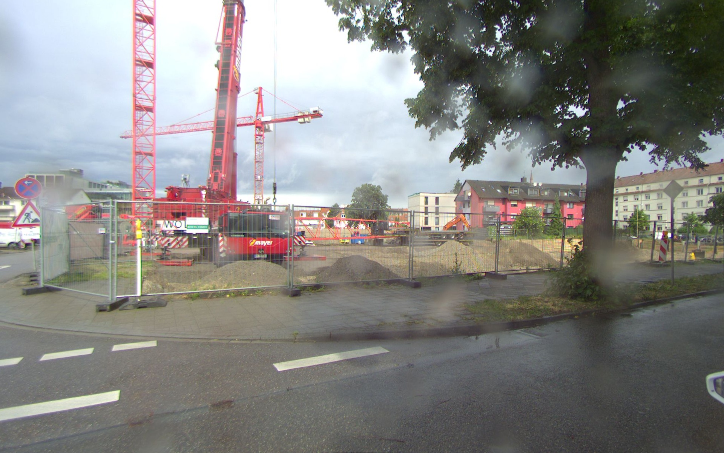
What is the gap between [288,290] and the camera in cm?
835

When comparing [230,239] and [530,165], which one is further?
[230,239]

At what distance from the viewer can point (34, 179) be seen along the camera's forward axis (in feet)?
34.9

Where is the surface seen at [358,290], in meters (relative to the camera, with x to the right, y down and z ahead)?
(-0.15, 1.43, 8.97)

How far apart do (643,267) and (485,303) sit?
513 inches

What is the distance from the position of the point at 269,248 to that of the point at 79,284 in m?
7.22

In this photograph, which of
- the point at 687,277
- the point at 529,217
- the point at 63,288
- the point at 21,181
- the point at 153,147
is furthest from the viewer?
the point at 529,217

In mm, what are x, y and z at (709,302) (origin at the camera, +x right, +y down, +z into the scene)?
(8319, 1691, 8955)

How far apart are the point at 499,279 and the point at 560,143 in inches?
168

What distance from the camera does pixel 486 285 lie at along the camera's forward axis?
1018 centimetres

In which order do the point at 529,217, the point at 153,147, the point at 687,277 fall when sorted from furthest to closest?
the point at 529,217
the point at 153,147
the point at 687,277

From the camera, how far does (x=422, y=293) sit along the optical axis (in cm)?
885

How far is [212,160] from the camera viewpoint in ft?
78.7

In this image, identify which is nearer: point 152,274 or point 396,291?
point 396,291

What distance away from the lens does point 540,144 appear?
27.9ft

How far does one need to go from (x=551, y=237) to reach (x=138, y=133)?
2648 inches

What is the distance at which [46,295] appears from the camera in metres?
8.28

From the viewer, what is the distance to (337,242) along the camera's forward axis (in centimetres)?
4372

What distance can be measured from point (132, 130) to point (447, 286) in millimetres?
39297

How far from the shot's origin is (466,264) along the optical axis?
26.7 m

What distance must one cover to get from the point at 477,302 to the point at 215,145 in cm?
2130

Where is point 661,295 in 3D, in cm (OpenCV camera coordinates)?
(752, 161, 941)

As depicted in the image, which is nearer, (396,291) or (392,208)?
(396,291)
